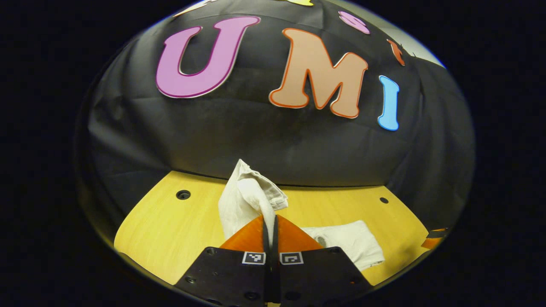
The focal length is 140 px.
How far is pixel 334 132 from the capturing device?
40.1 cm

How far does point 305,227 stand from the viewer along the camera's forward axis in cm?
33.7

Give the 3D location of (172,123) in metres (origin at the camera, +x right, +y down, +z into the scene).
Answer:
(-0.307, -0.113, 0.328)

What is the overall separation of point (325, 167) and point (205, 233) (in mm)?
465

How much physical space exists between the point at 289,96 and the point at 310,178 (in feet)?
1.119

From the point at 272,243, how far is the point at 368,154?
1.873 ft

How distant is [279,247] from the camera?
0.077 meters

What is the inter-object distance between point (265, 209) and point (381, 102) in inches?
22.17

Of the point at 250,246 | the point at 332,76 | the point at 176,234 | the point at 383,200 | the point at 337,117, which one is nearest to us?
the point at 250,246

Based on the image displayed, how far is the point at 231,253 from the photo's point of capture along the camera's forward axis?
0.061 metres

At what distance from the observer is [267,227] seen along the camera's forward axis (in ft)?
0.353

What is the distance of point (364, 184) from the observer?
577 millimetres

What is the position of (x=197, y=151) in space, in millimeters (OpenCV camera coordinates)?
(-244, -17, 397)

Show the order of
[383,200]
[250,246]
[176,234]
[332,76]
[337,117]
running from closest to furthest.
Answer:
1. [250,246]
2. [176,234]
3. [332,76]
4. [337,117]
5. [383,200]

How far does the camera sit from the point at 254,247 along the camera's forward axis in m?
0.076

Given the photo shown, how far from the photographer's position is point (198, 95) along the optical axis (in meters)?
0.292

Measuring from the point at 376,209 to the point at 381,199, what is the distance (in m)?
0.124

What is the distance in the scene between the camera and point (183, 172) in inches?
18.44

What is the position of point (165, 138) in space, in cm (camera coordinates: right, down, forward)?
(-35.6, -6.6, 35.1)

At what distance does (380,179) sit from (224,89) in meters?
0.841

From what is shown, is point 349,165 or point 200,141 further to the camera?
point 349,165

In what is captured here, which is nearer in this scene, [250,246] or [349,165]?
[250,246]
